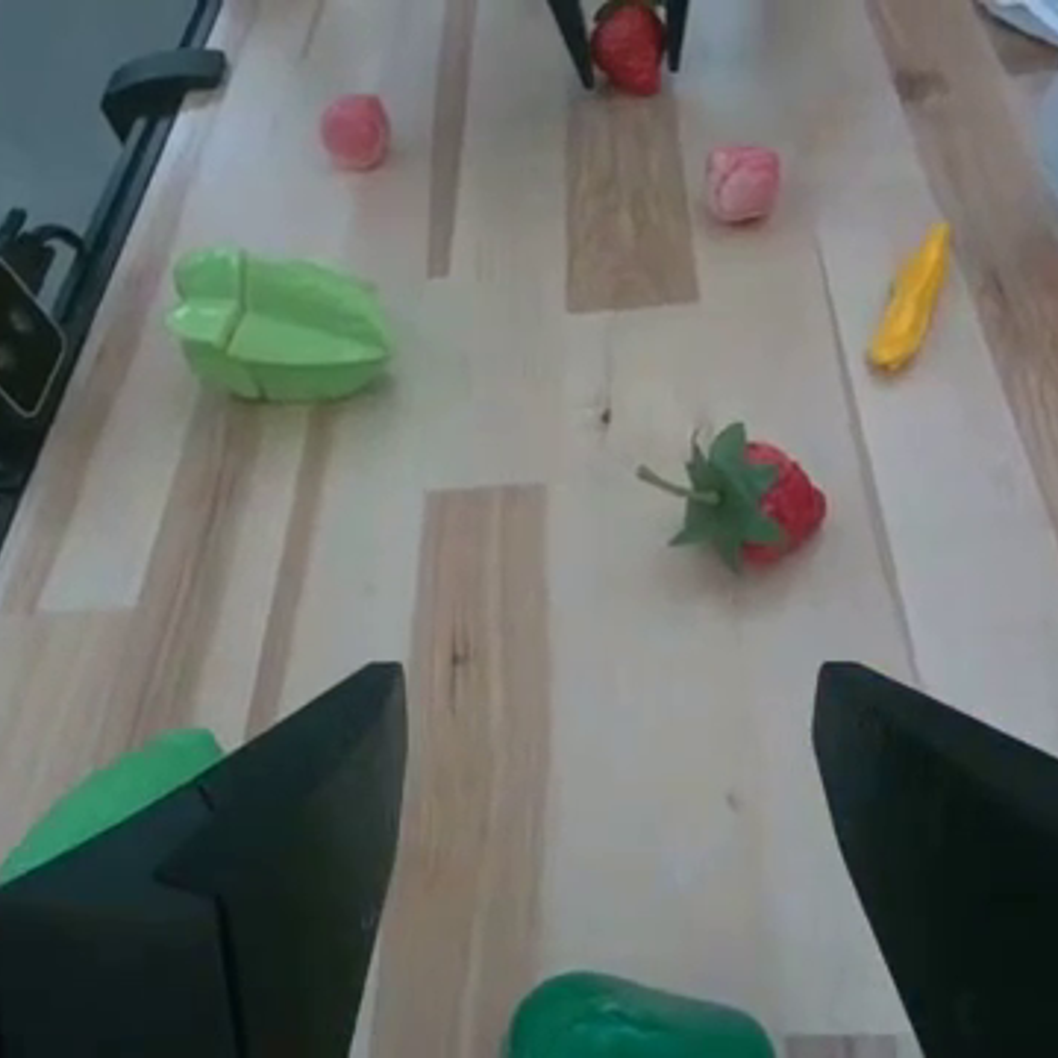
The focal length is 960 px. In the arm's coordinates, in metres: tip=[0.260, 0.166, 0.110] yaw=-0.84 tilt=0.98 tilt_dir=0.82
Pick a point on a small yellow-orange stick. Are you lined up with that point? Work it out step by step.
Small yellow-orange stick: at (921, 274)
Spot straight below the gripper: (646, 947)
Error right in the image ≈ 0.104 m
Error up in the image ≈ 0.200 m
Image right, in the arm's axes = (cos(yaw), sin(yaw)) = (cos(-0.84), sin(-0.84)) = (0.667, -0.745)
Image up, in the arm's axes = (-sin(yaw), cos(yaw)) = (0.745, 0.667)
Move = error right × image right + error up × image up = 0.104 × (0.667, -0.745) + 0.200 × (0.745, 0.667) = (0.218, 0.056) m
Goal = tip + move = (0.260, 0.166) + (0.218, 0.056) = (0.478, 0.222) m
Length of the move = √(0.218² + 0.056²) = 0.225 m
Lined up (within 0.02 m)? 0.225 ≥ 0.02, so no
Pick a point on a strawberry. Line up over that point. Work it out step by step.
Strawberry: at (750, 498)
Spot straight below the gripper: (646, 947)
Error right in the image ≈ 0.035 m
Error up in the image ≈ 0.102 m
Image right, in the arm's axes = (cos(yaw), sin(yaw)) = (cos(-0.84), sin(-0.84)) = (0.667, -0.745)
Image up, in the arm's axes = (-sin(yaw), cos(yaw)) = (0.745, 0.667)
Move = error right × image right + error up × image up = 0.035 × (0.667, -0.745) + 0.102 × (0.745, 0.667) = (0.099, 0.042) m
Goal = tip + move = (0.260, 0.166) + (0.099, 0.042) = (0.359, 0.208) m
Length of the move = √(0.099² + 0.042²) = 0.108 m
Lined up before moving (within 0.02 m)? 0.108 ≥ 0.02, so no
